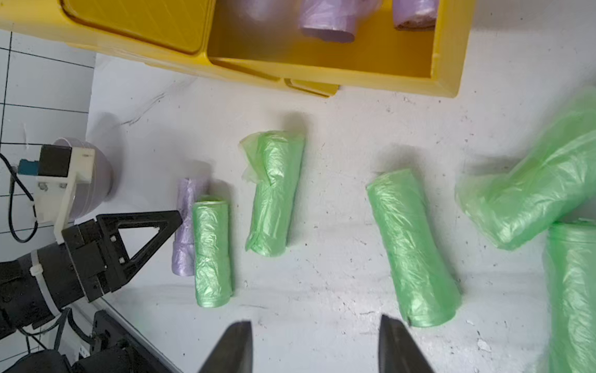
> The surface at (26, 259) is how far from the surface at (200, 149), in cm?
~18.9 centimetres
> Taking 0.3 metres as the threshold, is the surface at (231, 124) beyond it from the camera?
yes
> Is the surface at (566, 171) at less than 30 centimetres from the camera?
yes
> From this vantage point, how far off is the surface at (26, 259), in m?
Its depth is about 0.331 metres.
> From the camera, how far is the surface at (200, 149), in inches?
Around 17.1 inches.
